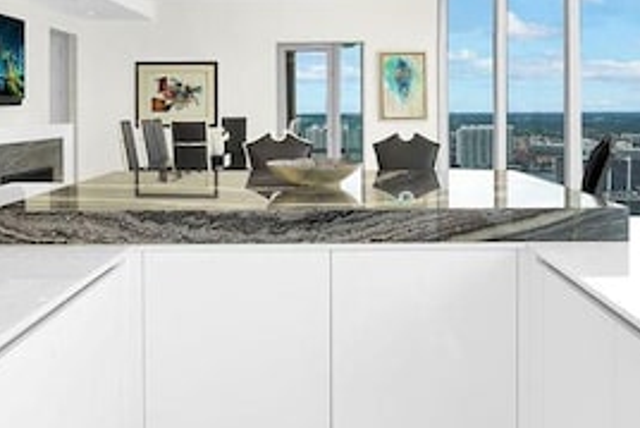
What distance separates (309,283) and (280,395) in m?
0.34

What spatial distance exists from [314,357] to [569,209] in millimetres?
850

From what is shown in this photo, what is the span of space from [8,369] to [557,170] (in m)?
6.21

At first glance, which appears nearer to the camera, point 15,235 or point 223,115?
point 15,235

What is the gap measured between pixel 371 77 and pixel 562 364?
882cm

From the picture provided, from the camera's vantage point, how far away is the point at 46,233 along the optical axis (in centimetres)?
265

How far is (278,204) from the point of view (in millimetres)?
2833

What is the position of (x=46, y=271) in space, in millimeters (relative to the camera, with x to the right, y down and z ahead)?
(-625, 126, 2173)

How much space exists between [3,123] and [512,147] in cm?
492

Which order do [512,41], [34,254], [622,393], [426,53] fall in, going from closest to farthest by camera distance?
[622,393], [34,254], [512,41], [426,53]

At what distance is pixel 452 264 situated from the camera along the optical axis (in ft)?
8.94

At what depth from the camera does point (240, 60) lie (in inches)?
439

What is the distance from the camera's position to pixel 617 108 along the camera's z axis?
617 cm

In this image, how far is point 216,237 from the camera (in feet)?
8.97

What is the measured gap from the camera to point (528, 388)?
2703 millimetres

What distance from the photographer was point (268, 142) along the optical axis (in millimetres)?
4990

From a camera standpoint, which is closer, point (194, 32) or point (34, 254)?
point (34, 254)

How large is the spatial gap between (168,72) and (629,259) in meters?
9.47

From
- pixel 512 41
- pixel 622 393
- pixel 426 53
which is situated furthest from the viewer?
pixel 426 53

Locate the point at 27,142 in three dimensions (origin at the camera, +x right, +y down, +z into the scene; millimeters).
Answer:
(-2807, -703, 8970)

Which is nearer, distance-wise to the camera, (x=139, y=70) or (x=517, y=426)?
(x=517, y=426)

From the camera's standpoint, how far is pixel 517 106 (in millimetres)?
8640

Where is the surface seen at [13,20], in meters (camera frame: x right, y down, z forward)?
(-2.97, -1.88, 8.92)
